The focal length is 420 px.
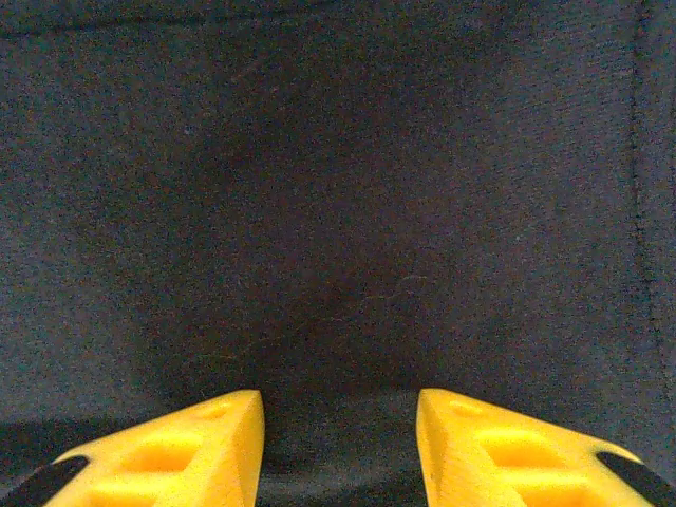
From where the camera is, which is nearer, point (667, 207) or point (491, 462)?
point (491, 462)

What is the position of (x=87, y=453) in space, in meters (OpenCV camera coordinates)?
(-0.039, 0.031, 0.065)

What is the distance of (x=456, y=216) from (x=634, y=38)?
4.5 cm

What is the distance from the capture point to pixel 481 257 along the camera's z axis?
3.49 inches

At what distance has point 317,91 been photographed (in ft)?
0.24

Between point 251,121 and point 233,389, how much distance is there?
0.06m

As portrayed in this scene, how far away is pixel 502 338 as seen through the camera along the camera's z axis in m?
0.10

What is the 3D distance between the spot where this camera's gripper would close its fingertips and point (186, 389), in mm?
35

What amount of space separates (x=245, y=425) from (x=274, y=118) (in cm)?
5.7

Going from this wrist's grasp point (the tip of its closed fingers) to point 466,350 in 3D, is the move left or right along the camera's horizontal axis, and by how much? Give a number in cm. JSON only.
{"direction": "right", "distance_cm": 3.0}

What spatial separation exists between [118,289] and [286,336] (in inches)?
1.38

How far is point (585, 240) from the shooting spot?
0.297 ft

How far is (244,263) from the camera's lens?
8.4 cm

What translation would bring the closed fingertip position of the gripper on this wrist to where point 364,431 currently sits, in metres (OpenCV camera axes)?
(0.006, 0.005, 0.001)

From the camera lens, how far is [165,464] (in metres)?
0.07

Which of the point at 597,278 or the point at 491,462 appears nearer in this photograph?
the point at 491,462

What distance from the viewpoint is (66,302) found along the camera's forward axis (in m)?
0.08

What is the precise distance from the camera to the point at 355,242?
84 mm

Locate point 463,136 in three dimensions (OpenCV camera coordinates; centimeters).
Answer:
(2.5, -2.3, 7.9)

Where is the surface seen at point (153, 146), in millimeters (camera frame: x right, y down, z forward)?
(-32, -20, 74)

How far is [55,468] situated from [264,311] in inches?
1.68

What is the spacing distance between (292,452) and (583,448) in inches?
2.28

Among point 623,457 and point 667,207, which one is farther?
point 667,207

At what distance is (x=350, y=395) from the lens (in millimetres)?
90
